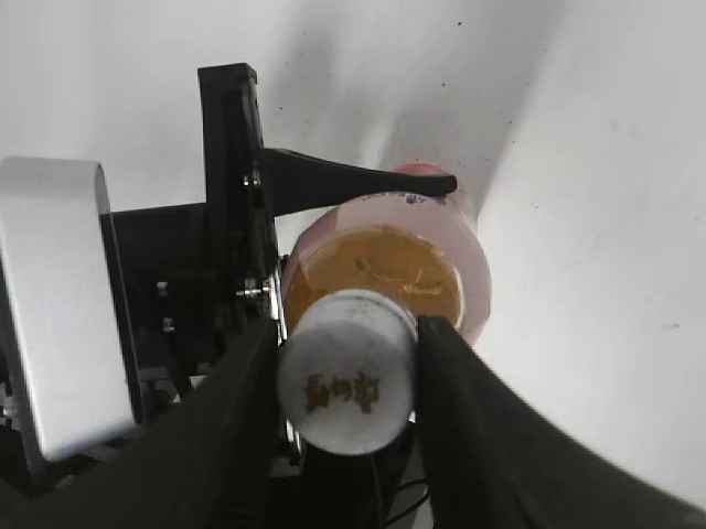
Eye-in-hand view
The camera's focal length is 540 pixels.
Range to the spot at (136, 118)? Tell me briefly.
It's 33.4 cm away.
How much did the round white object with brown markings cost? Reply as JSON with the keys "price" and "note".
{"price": null, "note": "The photo can't show what it cost."}
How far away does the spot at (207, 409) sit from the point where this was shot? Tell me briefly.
The spot at (207, 409) sits about 8.2 cm away.
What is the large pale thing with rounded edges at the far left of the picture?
A silver-grey casing on the black gripper
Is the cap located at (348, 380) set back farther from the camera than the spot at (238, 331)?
Nope
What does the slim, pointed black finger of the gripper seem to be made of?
It seems to be made of black plastic.
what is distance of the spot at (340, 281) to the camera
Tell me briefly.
13.7 cm, roughly.
